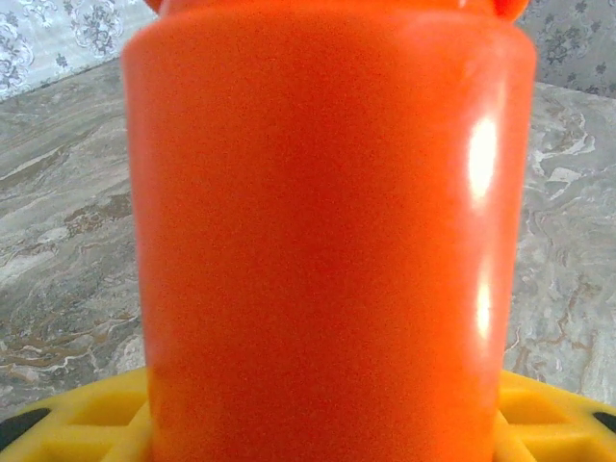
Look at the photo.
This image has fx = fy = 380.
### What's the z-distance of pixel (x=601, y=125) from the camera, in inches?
16.2 in

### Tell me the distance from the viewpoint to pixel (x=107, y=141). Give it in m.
0.323 m

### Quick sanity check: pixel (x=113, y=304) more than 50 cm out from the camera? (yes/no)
No

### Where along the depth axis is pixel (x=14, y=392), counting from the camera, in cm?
17.0 cm

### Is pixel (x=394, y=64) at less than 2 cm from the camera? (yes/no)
No

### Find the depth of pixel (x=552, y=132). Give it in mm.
392 mm

